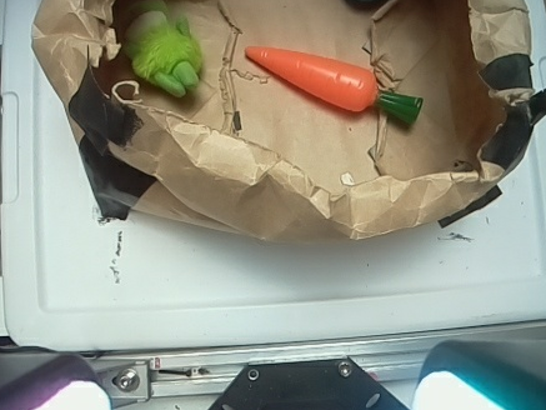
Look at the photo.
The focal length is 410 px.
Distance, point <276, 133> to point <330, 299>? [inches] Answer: 5 inches
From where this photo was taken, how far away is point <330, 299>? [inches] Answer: 11 inches
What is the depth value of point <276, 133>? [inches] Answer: 11 inches
